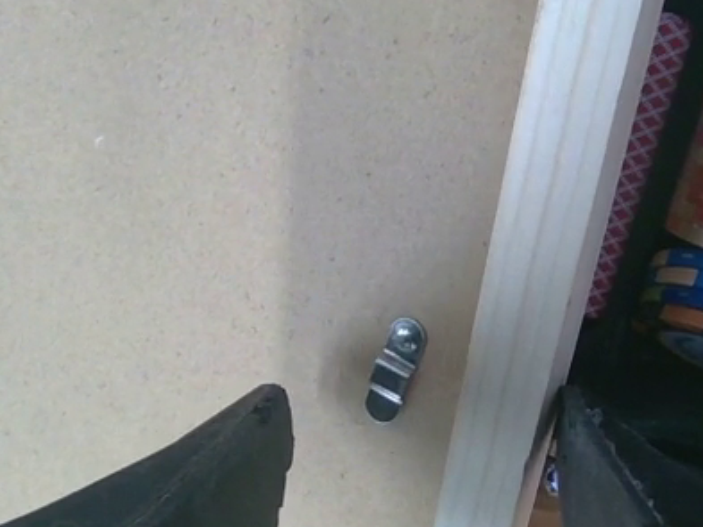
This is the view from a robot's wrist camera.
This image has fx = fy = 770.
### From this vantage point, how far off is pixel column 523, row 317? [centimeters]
12.9 centimeters

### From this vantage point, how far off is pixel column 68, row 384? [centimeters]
21.1 centimeters

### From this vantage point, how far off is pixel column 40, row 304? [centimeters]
20.7 centimeters

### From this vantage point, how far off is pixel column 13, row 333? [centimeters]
21.4 centimeters

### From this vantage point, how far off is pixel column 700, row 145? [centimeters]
13.4 centimeters

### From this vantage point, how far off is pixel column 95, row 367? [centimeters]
20.4 centimeters

